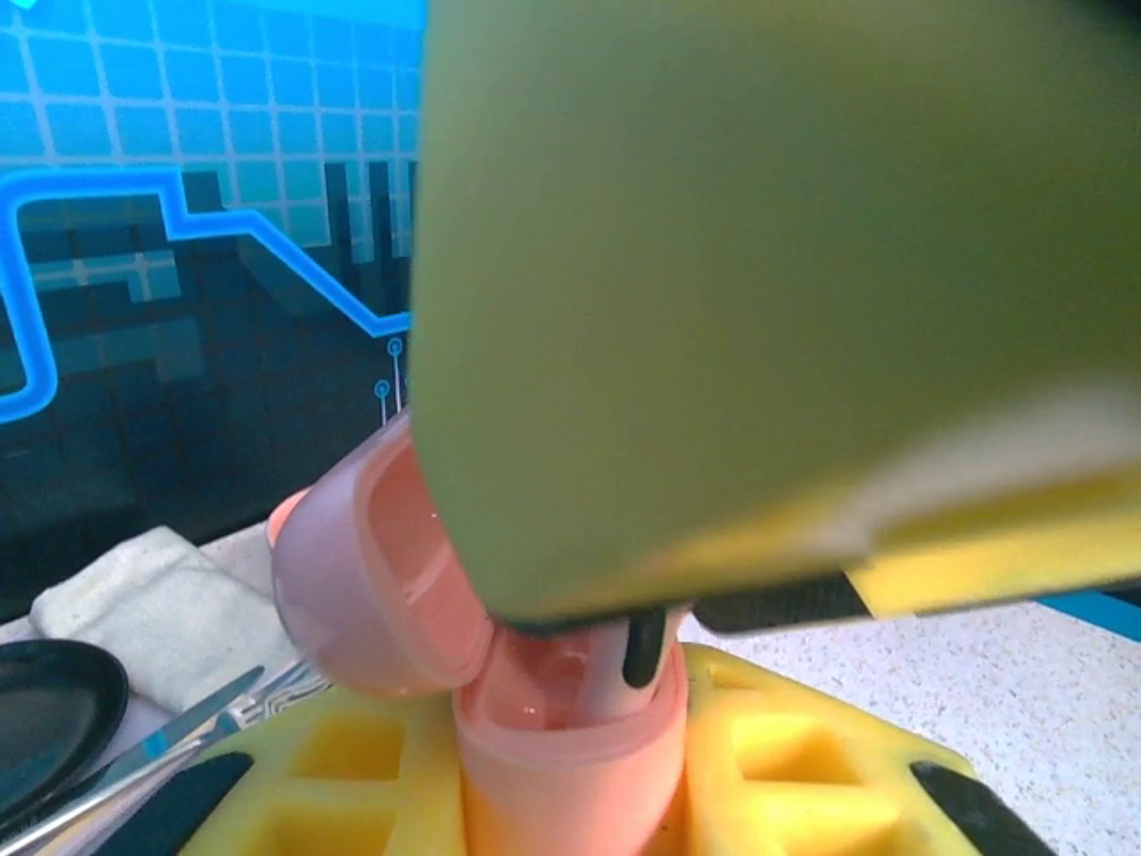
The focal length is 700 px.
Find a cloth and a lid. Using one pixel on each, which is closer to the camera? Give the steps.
Cloth: at (152, 601), depth ~ 46.1 cm
Lid: at (378, 601), depth ~ 5.0 cm
Compare the depths: 5.0 < 46.1
Closer to the camera: lid
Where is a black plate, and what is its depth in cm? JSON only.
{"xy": [65, 691], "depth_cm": 40.8}
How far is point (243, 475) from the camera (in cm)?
59.3
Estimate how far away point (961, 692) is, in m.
0.463
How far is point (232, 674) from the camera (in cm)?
42.5
